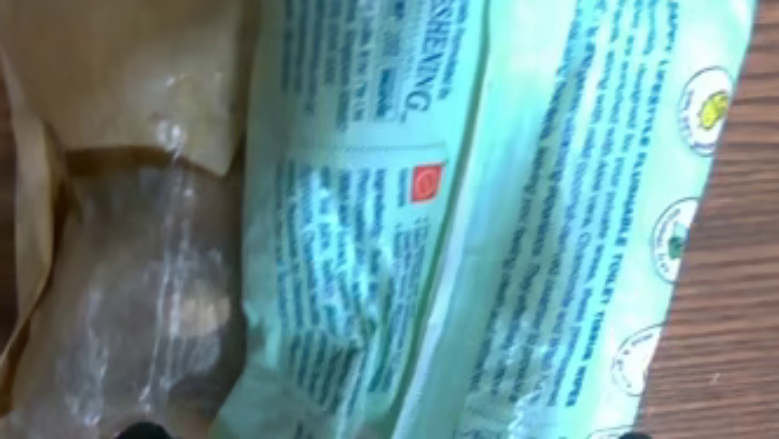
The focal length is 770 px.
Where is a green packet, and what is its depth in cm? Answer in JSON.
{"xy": [507, 34], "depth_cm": 9.4}
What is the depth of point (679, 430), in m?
0.193
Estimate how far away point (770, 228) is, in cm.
17.2
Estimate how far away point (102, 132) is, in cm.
11.1
